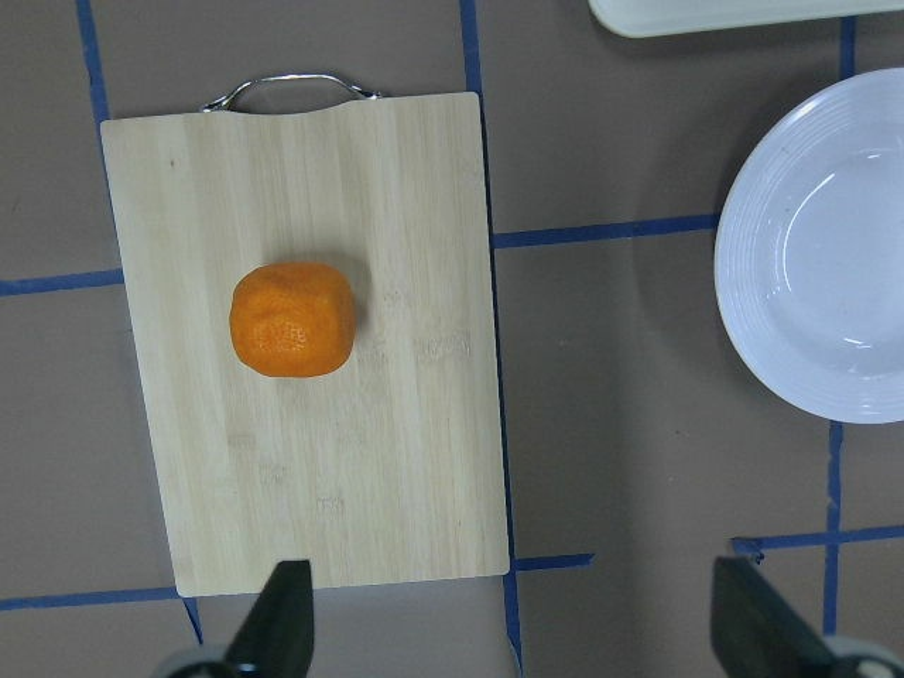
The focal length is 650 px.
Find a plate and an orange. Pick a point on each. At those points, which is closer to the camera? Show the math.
Plate: pixel (811, 225), depth ≈ 43.1 cm
Orange: pixel (293, 310), depth ≈ 37.6 cm
Depths: 37.6 < 43.1
Closer: orange
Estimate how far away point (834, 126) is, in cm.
40.2
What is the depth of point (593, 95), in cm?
42.0
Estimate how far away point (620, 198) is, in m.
0.433
